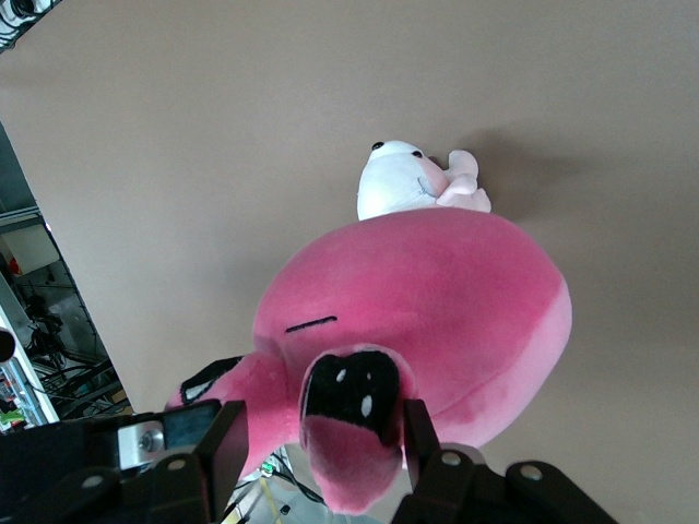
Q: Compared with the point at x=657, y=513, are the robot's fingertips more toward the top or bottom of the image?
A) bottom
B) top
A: B
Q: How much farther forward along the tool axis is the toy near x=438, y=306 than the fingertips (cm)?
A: 2.0 cm
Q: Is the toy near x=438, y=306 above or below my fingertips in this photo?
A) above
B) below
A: A
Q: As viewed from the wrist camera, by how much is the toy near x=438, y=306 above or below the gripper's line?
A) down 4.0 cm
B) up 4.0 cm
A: B
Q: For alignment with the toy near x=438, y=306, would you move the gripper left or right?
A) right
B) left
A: A
